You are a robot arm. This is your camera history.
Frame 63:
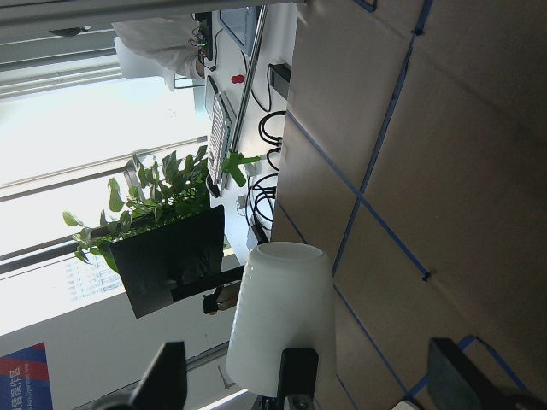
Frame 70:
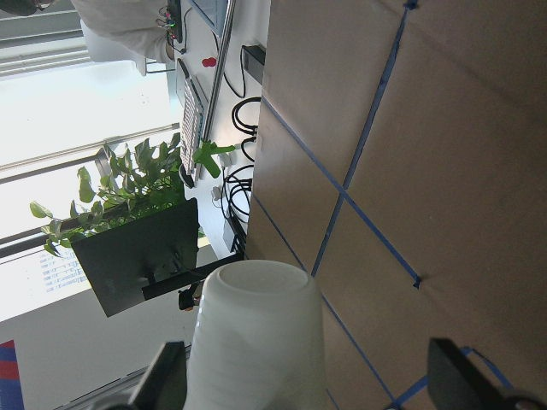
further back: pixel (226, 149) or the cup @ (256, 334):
pixel (226, 149)
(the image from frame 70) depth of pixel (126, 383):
122.4 centimetres
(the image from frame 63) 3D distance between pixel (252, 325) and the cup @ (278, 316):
1.9 centimetres
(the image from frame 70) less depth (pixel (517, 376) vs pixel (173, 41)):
pixel (517, 376)
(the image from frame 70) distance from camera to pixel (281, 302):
17.1 centimetres
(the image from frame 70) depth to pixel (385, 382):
61.5 centimetres
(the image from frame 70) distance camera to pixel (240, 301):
16.9 centimetres
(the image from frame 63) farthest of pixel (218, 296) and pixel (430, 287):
pixel (218, 296)
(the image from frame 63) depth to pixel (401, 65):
45.6 centimetres
